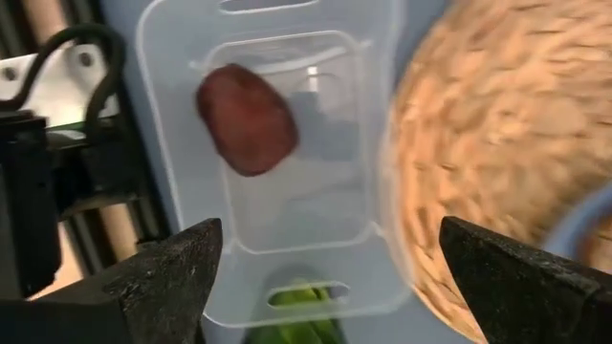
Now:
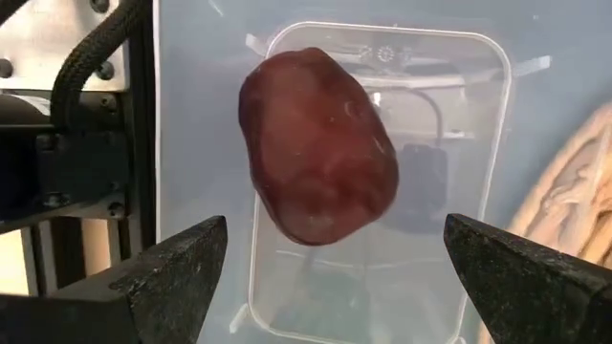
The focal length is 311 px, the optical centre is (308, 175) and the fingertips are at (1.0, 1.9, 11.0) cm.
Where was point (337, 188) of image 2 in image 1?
[263, 140]
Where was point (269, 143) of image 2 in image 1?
[219, 124]
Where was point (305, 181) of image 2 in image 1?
[244, 141]
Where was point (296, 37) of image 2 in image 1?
[222, 54]
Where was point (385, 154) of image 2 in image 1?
[286, 115]
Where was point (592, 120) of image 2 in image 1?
[405, 74]
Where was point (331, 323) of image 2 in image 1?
[286, 235]
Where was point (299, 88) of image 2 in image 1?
[229, 90]
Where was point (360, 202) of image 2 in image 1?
[277, 143]
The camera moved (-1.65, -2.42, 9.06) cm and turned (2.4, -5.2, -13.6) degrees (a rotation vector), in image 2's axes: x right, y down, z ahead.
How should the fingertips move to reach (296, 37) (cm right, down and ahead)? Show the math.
Same point in image 1: (222, 54)
Lens distortion: small
With the camera's turn undone = (222, 54) rotated by (-2.4, 5.2, 13.6) degrees = (281, 58)
Parallax in y = 58 - 37 = 21 px
Pixels from centre = 58 - 175 = -117 px
Depth = (focal length * move down - pixels from centre * move ahead) / parallax = (311 * (-2.42) - (-117) * 9.06) / 21 = (-752.62 - (-1060.02)) / 21 = 307.4 / 21 = 14.6 cm
Right of the camera = (x - centre x) * depth / focal length = (296 - 308) * 14.6 / 311 = -0.6 cm
Down from the camera = (y - centre y) * depth / focal length = (37 - 175) * 14.6 / 311 = -6.5 cm
From the fingertips = (right, down, depth) - fingertips = (-0.6, -6.5, 14.6) - (1.0, 1.9, 11.0) = (-1.6, -8.4, 3.6) cm
Is that point where the fingertips would close? no
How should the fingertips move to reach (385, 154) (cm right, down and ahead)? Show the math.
Same point in image 1: (286, 115)
Lens distortion: small
With the camera's turn undone = (286, 115) rotated by (-2.4, 5.2, 13.6) degrees = (327, 128)
Parallax in x = 327 - 385 = -58 px
Pixels from centre = 327 - 308 = 19 px
Depth = (focal length * move right - pixels from centre * move ahead) / parallax = (311 * (-1.65) - 19 * 9.06) / (-58) = (-513.15 - 172.14) / (-58) = -685.29 / (-58) = 11.8 cm
Right of the camera = (x - centre x) * depth / focal length = (385 - 308) * 11.8 / 311 = 2.9 cm
Down from the camera = (y - centre y) * depth / focal length = (154 - 175) * 11.8 / 311 = -0.8 cm
From the fingertips = (right, down, depth) - fingertips = (2.9, -0.8, 11.8) - (1.0, 1.9, 11.0) = (1.9, -2.7, 0.8) cm
Is that point where the fingertips would close? no
